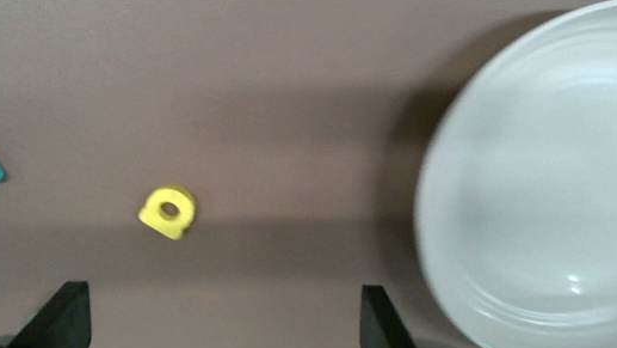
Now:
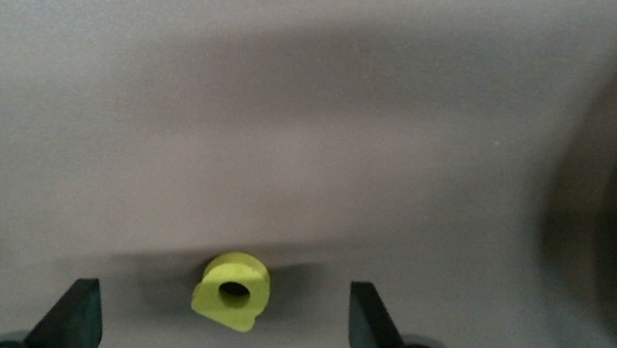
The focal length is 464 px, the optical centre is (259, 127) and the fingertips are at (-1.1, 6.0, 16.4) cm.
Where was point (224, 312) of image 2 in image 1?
[161, 223]
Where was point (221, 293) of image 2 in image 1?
[160, 209]
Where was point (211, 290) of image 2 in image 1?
[153, 206]
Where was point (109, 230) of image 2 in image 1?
[89, 160]
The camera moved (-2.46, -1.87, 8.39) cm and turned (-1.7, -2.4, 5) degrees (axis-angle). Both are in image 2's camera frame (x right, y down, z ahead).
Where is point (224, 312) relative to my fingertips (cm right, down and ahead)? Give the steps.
Match in image 1: (161, 223)
Lens distortion: small
Corrected for the turn = (161, 223) rotated by (1.7, 2.4, -5) degrees = (190, 215)
Parallax in y = 215 - 312 = -97 px
Pixels from centre = 215 - 127 = 88 px
Depth = (focal length * move down - pixels from centre * move ahead) / parallax = (464 * (-1.87) - 88 * 8.39) / (-97) = (-867.68 - 738.32) / (-97) = -1606 / (-97) = 16.6 cm
Right of the camera = (x - centre x) * depth / focal length = (224 - 259) * 16.6 / 464 = -1.3 cm
Down from the camera = (y - centre y) * depth / focal length = (312 - 127) * 16.6 / 464 = 6.6 cm
From the fingertips = (right, down, depth) - fingertips = (-1.3, 6.6, 16.6) - (-1.1, 6.0, 16.4) = (-0.2, 0.6, 0.2) cm
Would the fingertips close on that exact spot? yes
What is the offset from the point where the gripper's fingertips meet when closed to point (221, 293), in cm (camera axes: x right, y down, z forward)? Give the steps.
Match in image 1: (160, 209)
Lens distortion: small
Corrected for the turn = (160, 209) rotated by (1.7, 2.4, -5) degrees = (187, 202)
Parallax in y = 202 - 293 = -91 px
Pixels from centre = 202 - 127 = 75 px
Depth = (focal length * move down - pixels from centre * move ahead) / parallax = (464 * (-1.87) - 75 * 8.39) / (-91) = (-867.68 - 629.25) / (-91) = -1496.93 / (-91) = 16.4 cm
Right of the camera = (x - centre x) * depth / focal length = (221 - 259) * 16.4 / 464 = -1.3 cm
Down from the camera = (y - centre y) * depth / focal length = (293 - 127) * 16.4 / 464 = 5.9 cm
From the fingertips = (right, down, depth) - fingertips = (-1.3, 5.9, 16.4) - (-1.1, 6.0, 16.4) = (-0.2, -0.1, 0.0) cm
Would the fingertips close on that exact spot? yes
